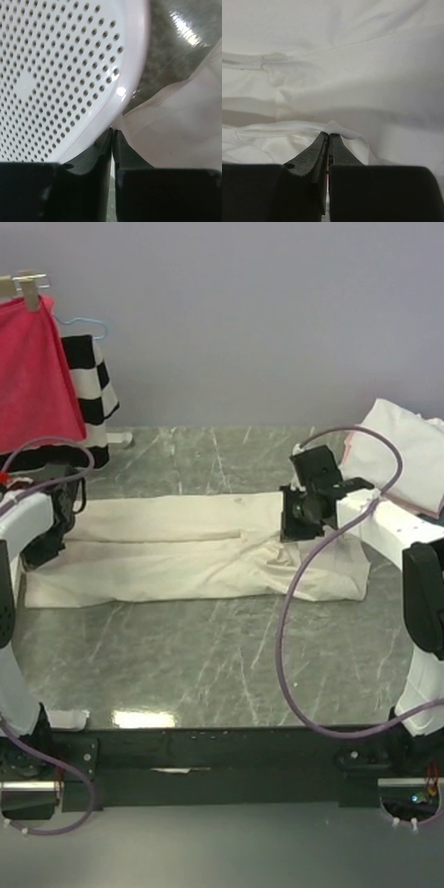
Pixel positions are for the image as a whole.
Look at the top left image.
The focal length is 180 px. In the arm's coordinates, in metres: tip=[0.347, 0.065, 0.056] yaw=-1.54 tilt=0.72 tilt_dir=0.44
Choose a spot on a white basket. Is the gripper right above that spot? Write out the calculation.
White basket: pixel (56, 69)
Spot straight below the gripper: (129, 119)
Gap right in the picture ≈ -0.075 m
Gap up in the picture ≈ 0.051 m
Picture right, in the arm's axes = (cos(yaw), sin(yaw)) = (cos(-1.54), sin(-1.54)) = (0.031, -1.000)
Picture up, in the arm's axes = (-sin(yaw), cos(yaw)) = (1.000, 0.031)
Move = gap right · picture right + gap up · picture up = -0.075 · (0.031, -1.000) + 0.051 · (1.000, 0.031) = (0.049, 0.077) m
New position = tip + move = (0.347, 0.065) + (0.049, 0.077) = (0.396, 0.142) m
Distance to move = √(0.049² + 0.077²) = 0.091 m
Lined up (within 0.02 m)? 0.091 ≥ 0.02, so no
